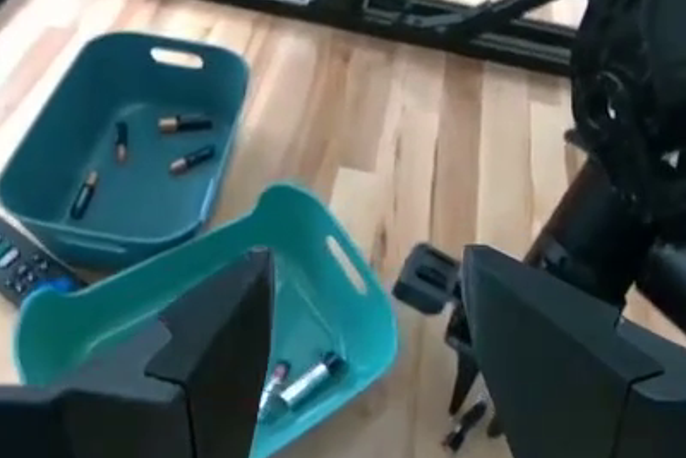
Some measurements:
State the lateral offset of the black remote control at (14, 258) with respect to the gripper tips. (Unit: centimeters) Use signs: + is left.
+24.3
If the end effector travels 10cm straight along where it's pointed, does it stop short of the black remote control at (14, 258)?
yep
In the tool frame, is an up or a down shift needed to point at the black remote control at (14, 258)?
down
